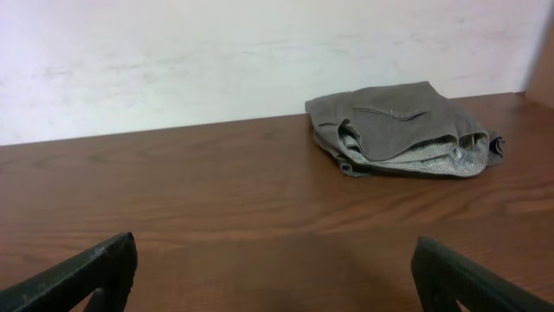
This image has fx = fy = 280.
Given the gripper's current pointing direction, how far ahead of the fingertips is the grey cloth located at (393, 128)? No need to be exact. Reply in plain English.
About 34 centimeters, forward only.
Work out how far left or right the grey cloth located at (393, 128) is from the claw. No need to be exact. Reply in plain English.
About 18 centimeters right.
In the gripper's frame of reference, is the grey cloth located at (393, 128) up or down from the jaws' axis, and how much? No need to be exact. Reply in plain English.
It's 7 centimeters down in the gripper's frame.
